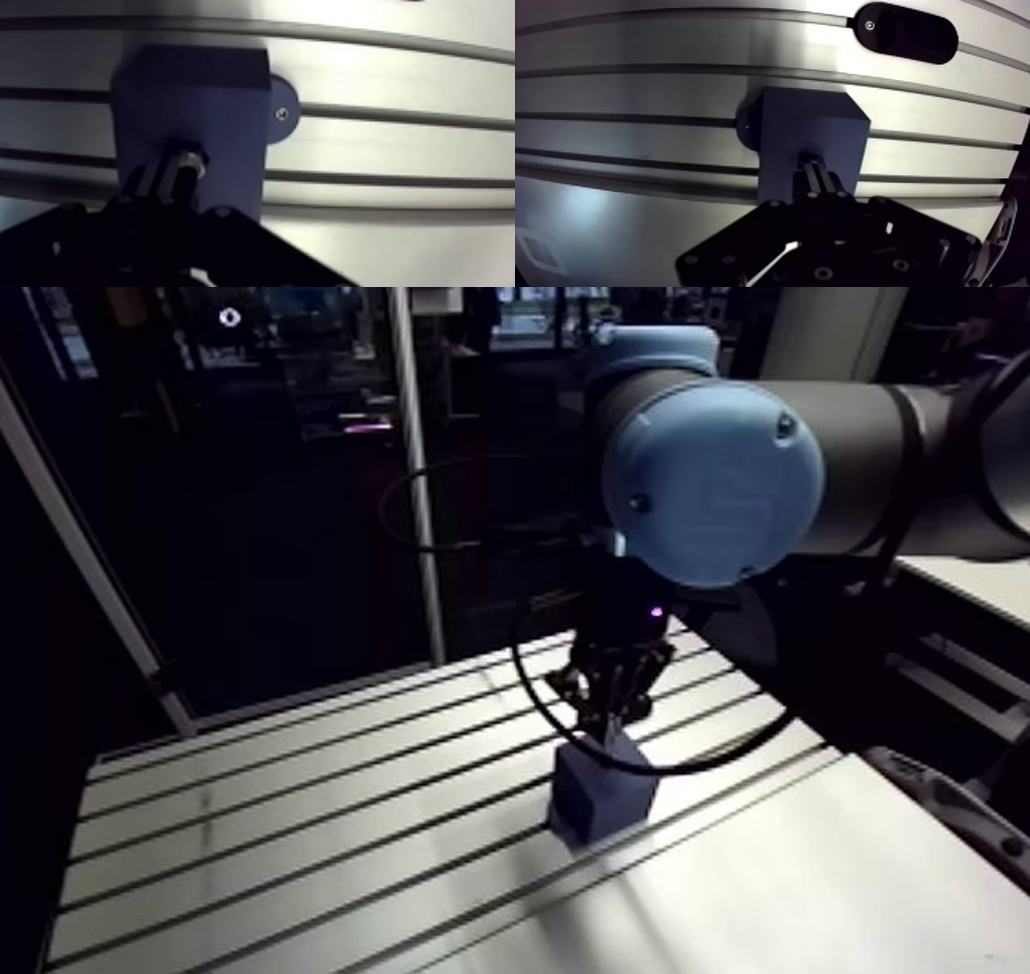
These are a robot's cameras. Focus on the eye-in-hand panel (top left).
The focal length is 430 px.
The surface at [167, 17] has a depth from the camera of 24.6 centimetres.
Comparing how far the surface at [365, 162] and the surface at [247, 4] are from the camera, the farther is the surface at [365, 162].
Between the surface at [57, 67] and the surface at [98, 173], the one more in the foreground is the surface at [57, 67].
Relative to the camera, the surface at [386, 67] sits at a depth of 25.5 centimetres.
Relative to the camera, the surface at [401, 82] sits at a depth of 25.9 centimetres.
